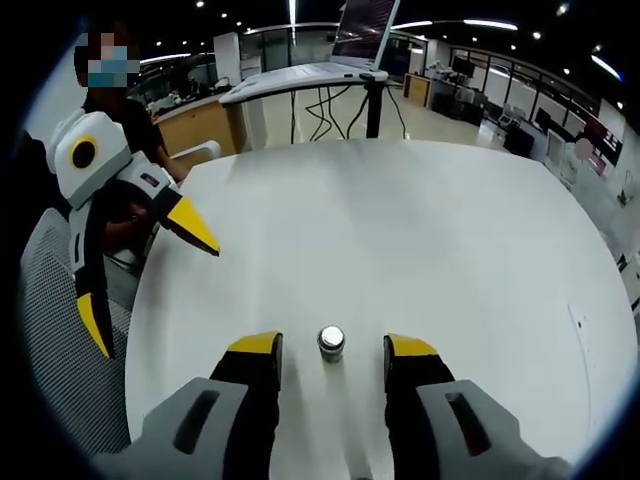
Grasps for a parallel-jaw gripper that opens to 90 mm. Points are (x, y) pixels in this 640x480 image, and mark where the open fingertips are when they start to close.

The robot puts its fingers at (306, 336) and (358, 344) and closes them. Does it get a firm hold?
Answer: Yes

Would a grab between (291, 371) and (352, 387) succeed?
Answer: No

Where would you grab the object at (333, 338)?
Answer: [[330, 324], [331, 373]]

